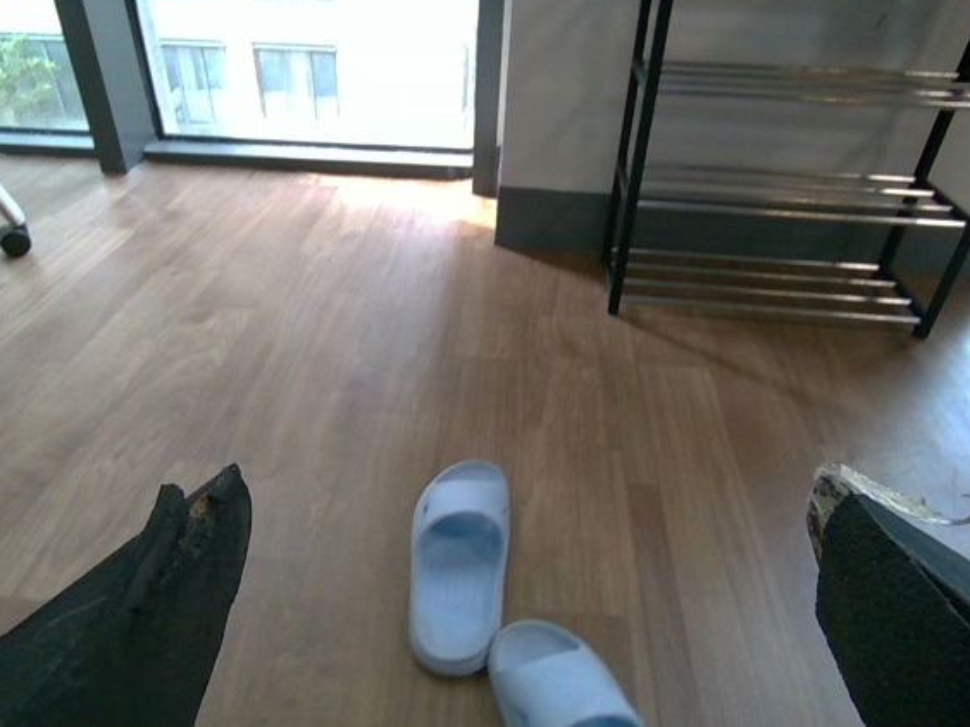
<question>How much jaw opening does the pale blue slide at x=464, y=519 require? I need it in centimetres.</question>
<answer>~8.6 cm</answer>
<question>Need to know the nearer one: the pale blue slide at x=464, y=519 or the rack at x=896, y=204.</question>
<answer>The pale blue slide</answer>
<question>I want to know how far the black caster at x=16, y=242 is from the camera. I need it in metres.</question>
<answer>~1.243 m</answer>
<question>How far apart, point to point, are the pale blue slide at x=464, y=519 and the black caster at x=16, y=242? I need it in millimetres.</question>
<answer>~1052 mm</answer>
